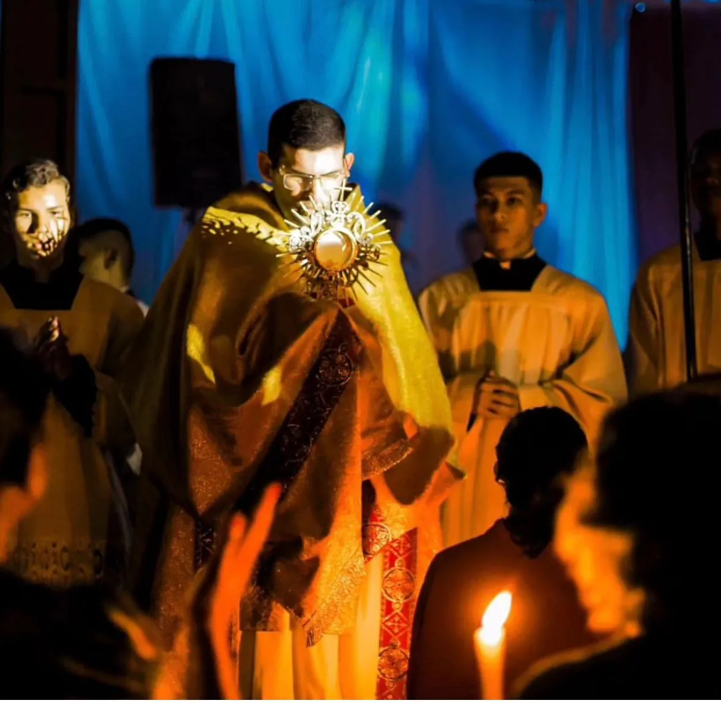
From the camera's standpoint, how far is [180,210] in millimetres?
5367

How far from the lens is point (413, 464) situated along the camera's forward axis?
4.38 meters

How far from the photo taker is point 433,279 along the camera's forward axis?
5457 mm

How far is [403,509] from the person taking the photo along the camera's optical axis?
434cm

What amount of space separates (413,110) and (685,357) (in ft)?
4.90

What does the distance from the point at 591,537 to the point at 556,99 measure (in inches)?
137

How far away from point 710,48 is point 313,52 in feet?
5.15

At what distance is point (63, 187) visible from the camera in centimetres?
455

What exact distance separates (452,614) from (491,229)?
6.06 ft

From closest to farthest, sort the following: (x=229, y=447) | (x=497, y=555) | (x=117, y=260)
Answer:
(x=497, y=555), (x=229, y=447), (x=117, y=260)

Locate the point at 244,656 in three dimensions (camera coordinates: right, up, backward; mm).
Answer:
(-344, -905, -4270)

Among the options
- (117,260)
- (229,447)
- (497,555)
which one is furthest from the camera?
(117,260)

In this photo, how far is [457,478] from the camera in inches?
177

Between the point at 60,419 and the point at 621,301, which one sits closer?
the point at 60,419

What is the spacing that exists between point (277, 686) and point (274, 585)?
1.05 feet

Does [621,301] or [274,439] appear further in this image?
[621,301]

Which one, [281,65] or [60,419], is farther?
[281,65]

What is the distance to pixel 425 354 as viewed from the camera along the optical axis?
4.50m

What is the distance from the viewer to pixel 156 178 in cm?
530

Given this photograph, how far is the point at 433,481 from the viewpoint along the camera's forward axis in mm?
4371

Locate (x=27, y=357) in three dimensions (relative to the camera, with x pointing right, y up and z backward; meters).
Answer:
(-1.00, -0.02, -4.31)

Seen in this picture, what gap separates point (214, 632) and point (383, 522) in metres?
1.91

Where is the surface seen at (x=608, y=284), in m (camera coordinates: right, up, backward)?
(0.97, 0.26, -5.62)
